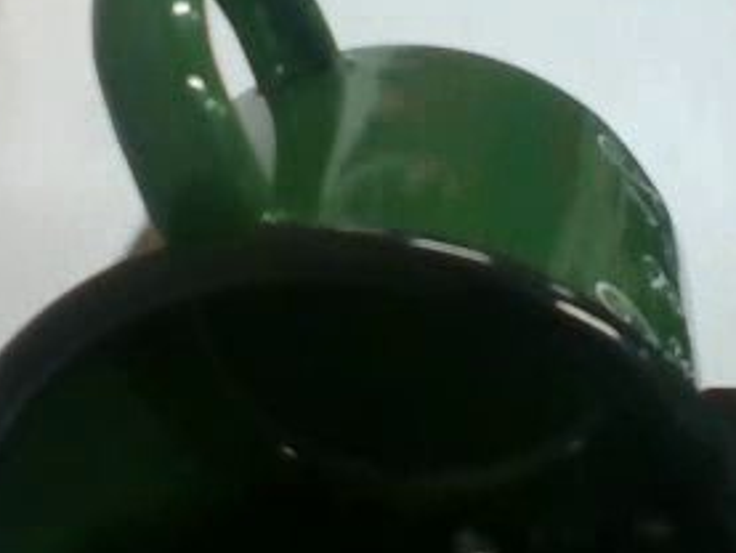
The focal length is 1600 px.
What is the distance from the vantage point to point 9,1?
41.9 centimetres

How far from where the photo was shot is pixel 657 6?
42.8 cm

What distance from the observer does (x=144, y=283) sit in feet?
0.47

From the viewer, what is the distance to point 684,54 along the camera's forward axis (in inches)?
16.58

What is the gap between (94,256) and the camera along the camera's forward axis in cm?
38.7

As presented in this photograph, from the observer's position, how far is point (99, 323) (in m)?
0.14

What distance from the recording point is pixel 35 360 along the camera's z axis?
0.15 meters

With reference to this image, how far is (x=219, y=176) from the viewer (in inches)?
5.48

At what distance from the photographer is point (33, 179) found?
39.4 cm
